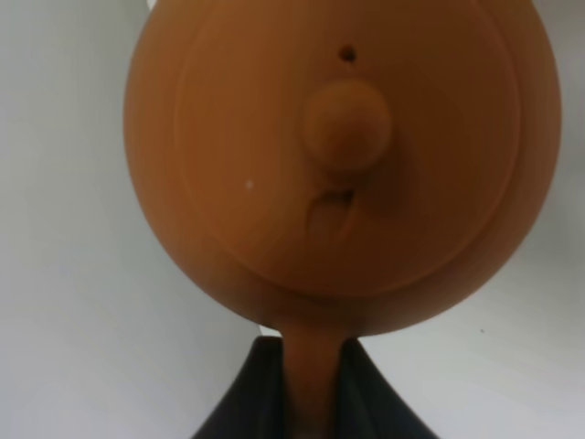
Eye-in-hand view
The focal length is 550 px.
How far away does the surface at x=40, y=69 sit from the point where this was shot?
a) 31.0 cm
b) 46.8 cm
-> a) 31.0 cm
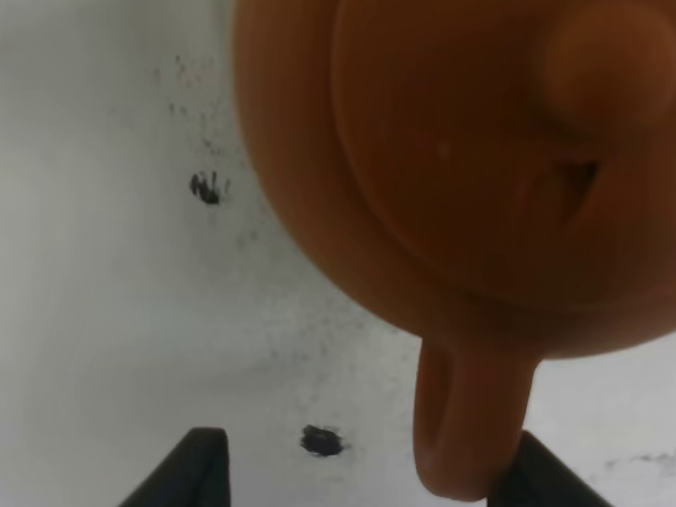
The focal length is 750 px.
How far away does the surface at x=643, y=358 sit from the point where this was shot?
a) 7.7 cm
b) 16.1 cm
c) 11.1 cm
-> b) 16.1 cm
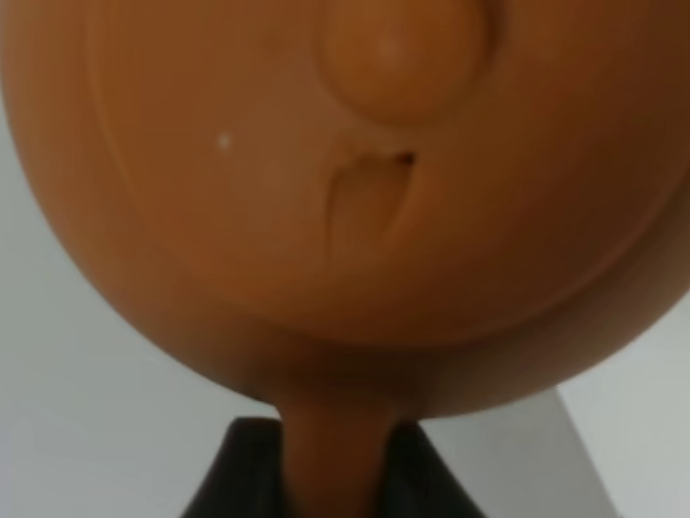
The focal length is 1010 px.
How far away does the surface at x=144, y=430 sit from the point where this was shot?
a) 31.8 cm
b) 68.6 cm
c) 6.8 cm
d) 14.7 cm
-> a) 31.8 cm
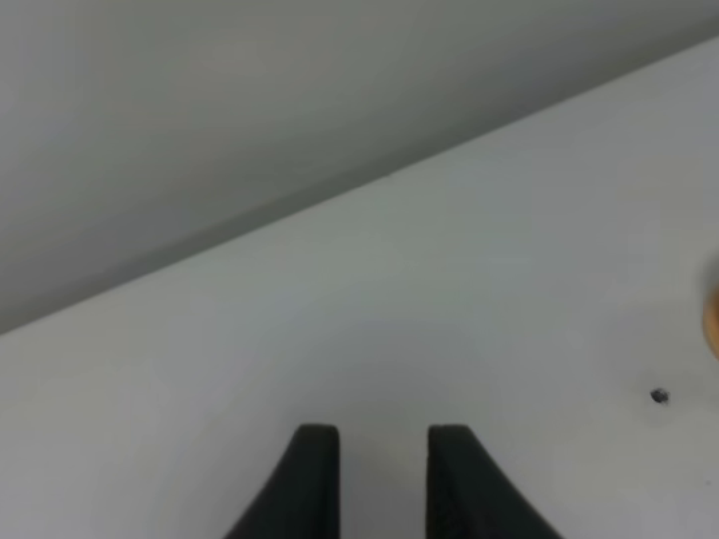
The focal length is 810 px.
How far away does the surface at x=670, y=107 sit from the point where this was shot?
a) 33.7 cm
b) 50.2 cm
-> b) 50.2 cm
